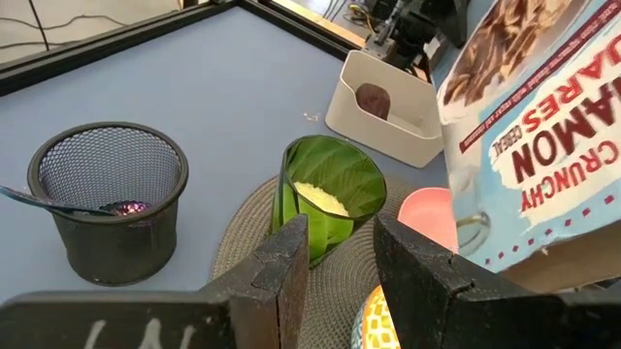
Query: For this image, is the camera closer to the point at (212,81) or not, when compared with the point at (487,221)? (Y/N)
Result: N
Query: what depth is the point at (356,94) at
In cm, please. Just the number.
Result: 49
Query: How far off is the point at (212,81) from the point at (224,99)? In cm, please. Just the number.
Result: 4
Query: Measure how far the point at (356,94) and the point at (372,46) are from each other. In cm, please. Just the number.
Result: 31
Query: From where this photo was taken, how far away is the point at (224,99)? In cm, please. Just the number.
Result: 45
Query: depth check: the point at (115,262) vs the point at (383,89), which is farther
Result: point at (383,89)
Query: What is the distance between the camera and the point at (372,46)? In cm, please. Just the number.
Result: 73
